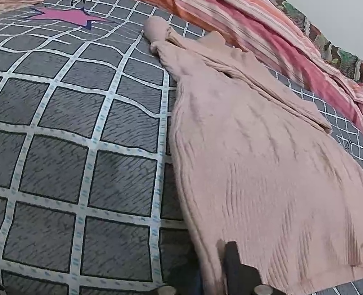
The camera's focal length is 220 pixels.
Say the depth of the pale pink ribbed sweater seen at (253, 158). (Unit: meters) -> 0.154 m.
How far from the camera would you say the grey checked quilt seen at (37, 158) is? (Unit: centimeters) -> 10.5 cm.
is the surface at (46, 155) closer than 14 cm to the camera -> Yes.
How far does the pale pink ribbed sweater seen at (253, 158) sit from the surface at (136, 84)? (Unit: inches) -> 4.2 in.
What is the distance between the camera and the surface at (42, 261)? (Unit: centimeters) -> 8.1 cm.
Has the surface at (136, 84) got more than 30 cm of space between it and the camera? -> No.
